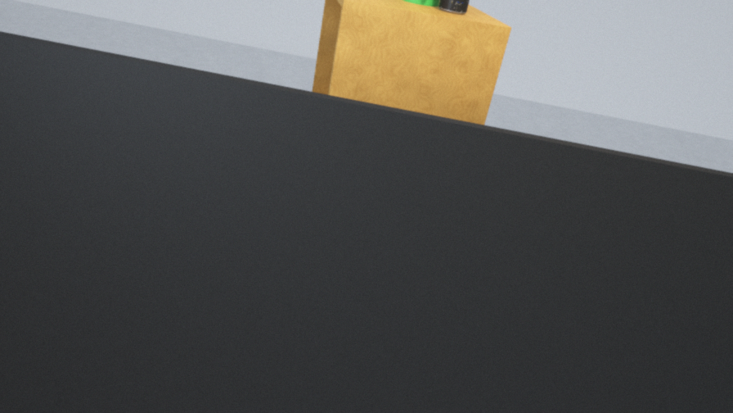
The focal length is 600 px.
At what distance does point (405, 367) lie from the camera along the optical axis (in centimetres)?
103.4

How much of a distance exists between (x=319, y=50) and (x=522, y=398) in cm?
78.6

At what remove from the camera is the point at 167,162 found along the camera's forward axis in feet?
2.923

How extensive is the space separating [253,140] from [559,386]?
66.4cm

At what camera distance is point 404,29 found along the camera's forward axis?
1.033 meters

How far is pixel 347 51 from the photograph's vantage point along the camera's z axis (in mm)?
1033

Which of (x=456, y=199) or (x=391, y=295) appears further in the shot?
(x=391, y=295)

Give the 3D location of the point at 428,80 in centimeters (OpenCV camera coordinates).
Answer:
(11.2, -22.8, 108.4)

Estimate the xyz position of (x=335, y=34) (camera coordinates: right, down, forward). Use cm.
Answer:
(-6.5, -35.7, 123.7)

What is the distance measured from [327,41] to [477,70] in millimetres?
335

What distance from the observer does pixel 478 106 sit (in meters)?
1.124

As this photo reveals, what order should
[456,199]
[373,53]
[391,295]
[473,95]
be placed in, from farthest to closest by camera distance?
[473,95]
[373,53]
[391,295]
[456,199]

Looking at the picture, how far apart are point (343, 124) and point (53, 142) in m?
0.434

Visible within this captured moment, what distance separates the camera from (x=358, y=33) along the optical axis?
1.022m

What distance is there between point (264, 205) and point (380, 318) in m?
0.271

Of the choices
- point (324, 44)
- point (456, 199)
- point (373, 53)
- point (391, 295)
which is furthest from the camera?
point (324, 44)

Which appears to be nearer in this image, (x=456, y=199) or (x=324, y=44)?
(x=456, y=199)

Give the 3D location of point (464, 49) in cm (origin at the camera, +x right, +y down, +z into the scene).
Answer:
(17.5, -28.0, 106.8)

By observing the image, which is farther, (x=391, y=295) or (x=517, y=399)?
(x=517, y=399)

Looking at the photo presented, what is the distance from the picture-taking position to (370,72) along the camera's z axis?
3.472 feet

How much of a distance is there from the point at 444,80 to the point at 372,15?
18.0 cm

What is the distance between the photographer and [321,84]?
1.283m

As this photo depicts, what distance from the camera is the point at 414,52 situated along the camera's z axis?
1.054 m
